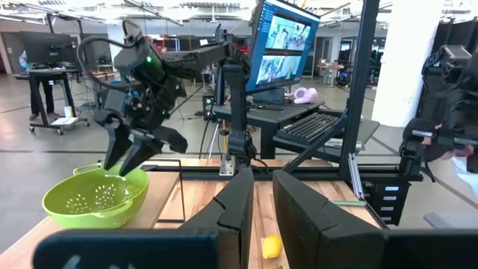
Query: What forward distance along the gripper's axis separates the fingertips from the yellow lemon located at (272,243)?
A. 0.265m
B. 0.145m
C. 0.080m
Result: A. 0.265m
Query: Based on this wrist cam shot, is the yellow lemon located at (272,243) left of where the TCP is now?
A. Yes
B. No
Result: B. No
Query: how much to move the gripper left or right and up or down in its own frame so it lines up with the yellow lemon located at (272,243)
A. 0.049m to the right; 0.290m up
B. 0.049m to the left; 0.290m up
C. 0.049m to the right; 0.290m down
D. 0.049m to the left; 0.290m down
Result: C. 0.049m to the right; 0.290m down
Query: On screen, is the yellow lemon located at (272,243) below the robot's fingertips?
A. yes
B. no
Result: A. yes
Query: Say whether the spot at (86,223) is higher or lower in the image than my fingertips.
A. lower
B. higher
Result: A. lower
